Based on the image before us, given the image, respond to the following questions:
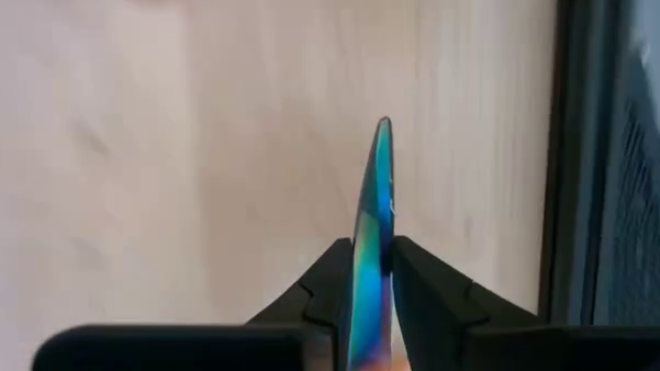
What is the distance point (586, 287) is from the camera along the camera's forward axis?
160mm

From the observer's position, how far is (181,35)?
13.9 cm

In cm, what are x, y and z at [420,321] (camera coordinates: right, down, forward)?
(2.0, 3.0, 7.7)

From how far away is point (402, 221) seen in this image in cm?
15.9

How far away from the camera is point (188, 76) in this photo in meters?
0.142

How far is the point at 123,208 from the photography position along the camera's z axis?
146 mm

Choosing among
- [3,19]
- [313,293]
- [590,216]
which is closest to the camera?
[313,293]

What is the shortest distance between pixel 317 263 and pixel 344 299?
0.015 meters

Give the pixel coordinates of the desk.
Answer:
(202, 156)

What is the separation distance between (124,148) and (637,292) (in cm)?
24.2

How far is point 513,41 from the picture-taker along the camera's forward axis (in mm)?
153

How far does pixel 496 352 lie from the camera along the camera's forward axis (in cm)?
4.7

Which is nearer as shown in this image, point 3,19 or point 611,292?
point 3,19

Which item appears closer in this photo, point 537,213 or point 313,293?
point 313,293

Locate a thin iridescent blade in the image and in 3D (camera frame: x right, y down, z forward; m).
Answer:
(373, 228), at (0.012, 0.012, 0.097)

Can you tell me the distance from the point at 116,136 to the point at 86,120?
1.3 cm

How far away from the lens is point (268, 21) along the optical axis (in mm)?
142

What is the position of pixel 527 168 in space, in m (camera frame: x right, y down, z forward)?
(0.091, -0.008, 0.161)

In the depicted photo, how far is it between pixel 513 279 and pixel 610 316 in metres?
0.050
